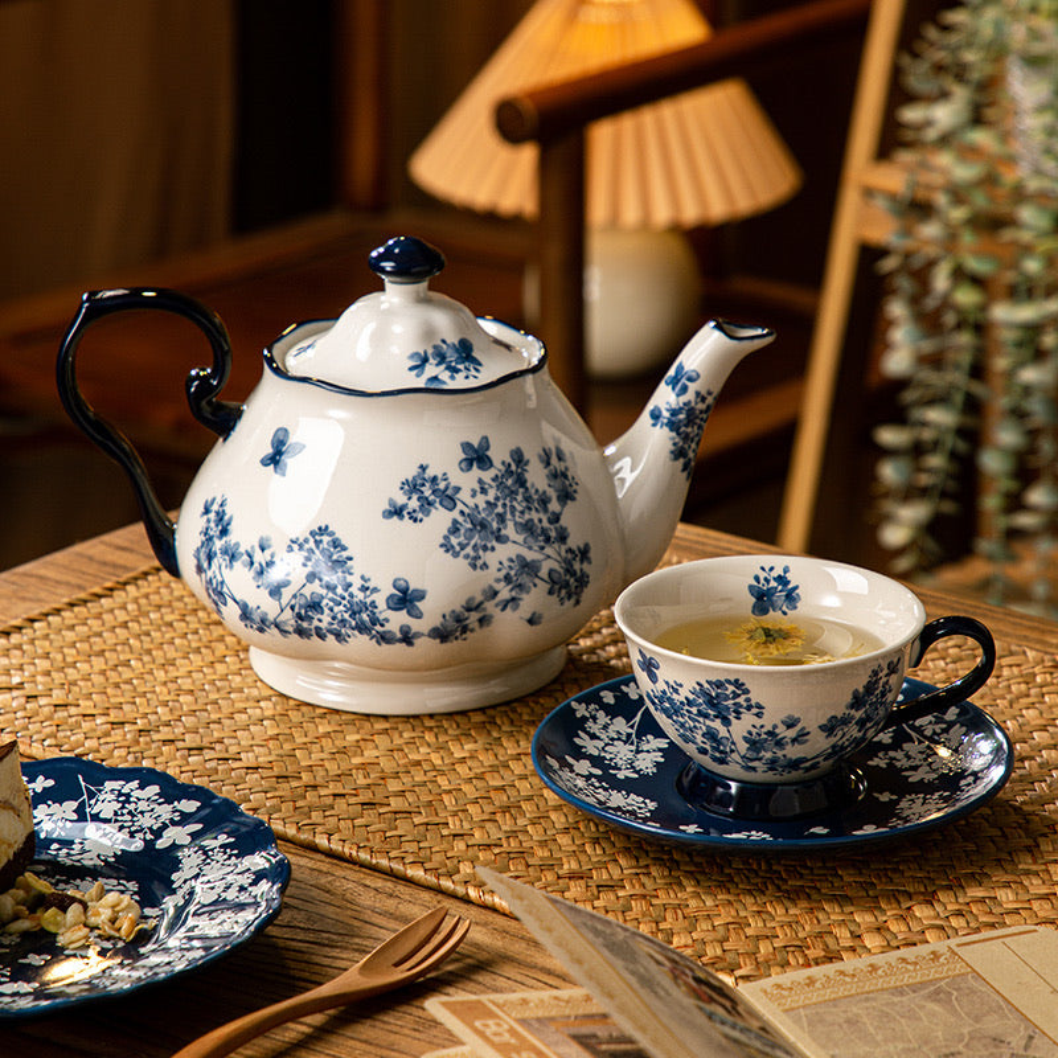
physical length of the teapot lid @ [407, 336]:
4 in.
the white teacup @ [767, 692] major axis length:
4 in.
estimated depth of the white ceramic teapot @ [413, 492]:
31 in.
